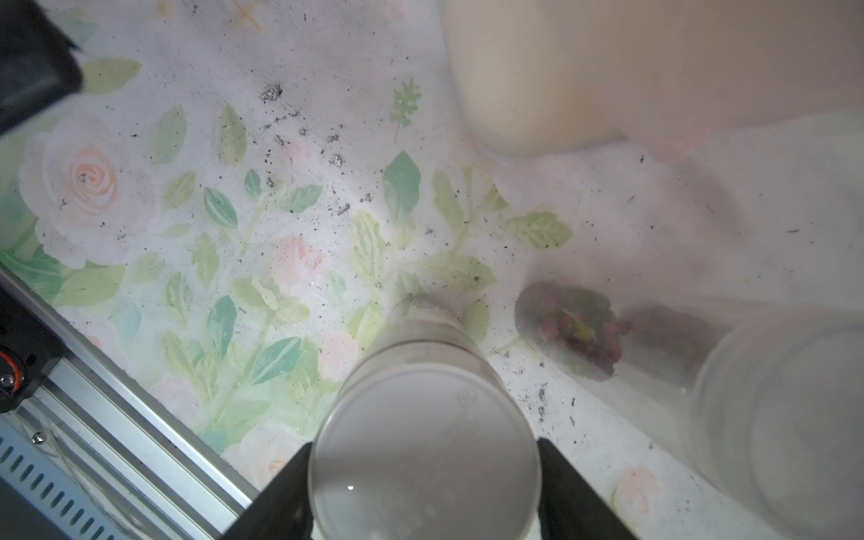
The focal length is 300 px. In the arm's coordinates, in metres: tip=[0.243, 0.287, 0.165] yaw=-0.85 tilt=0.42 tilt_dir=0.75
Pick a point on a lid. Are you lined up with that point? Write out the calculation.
Lid: pixel (424, 465)
Spot straight below the gripper: (426, 454)
Error right in the image ~ 0.000 m
Error up in the image ~ 0.004 m
Image right, in the arm's axes = (cos(yaw), sin(yaw)) = (cos(-0.85), sin(-0.85)) = (0.660, -0.751)
Image up, in the arm's axes = (-sin(yaw), cos(yaw)) = (0.751, 0.660)
Move = error right * image right + error up * image up = 0.000 * (0.660, -0.751) + 0.004 * (0.751, 0.660) = (0.003, 0.003) m
Target = tip + move = (0.243, 0.287) + (0.003, 0.003) = (0.246, 0.290) m
Distance to move = sqrt(0.003**2 + 0.003**2) = 0.004 m
Lined up (within 0.02 m)? 0.004 < 0.02, so yes
